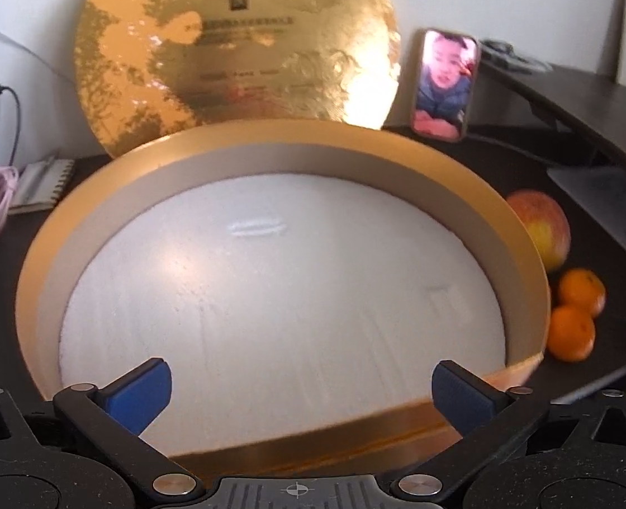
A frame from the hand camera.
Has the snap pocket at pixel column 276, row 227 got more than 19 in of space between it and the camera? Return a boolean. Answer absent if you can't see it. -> absent
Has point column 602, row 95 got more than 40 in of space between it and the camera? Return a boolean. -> False
